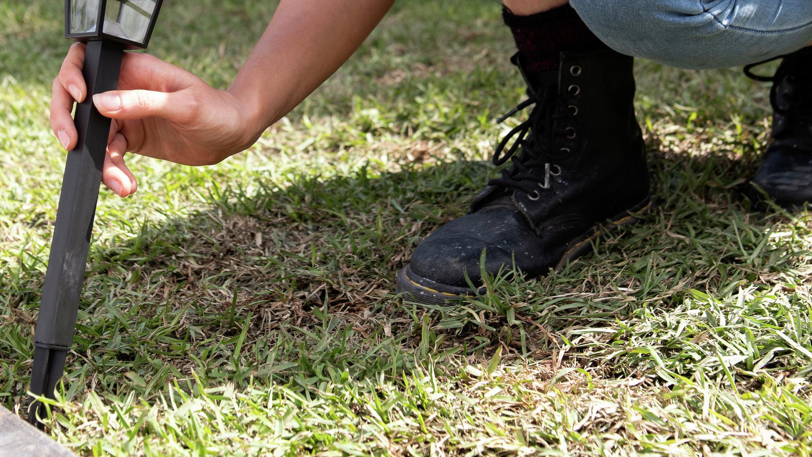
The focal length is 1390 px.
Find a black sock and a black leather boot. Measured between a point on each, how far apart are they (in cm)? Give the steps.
Black sock: pixel (549, 36), depth ≈ 115.3 cm
Black leather boot: pixel (546, 183), depth ≈ 114.5 cm
Difference across the image ≈ 12.1 cm
Depth difference = 115.3 − 114.5 = 0.8 cm
Straight-line distance = √(difference across the image² + depth difference²) = √(12.1² + 0.8²) = 12.1 cm
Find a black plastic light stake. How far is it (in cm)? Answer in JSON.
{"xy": [107, 33], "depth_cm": 86.7}
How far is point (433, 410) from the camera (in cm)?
94.4
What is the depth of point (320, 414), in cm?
94.9
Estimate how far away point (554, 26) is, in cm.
115.0
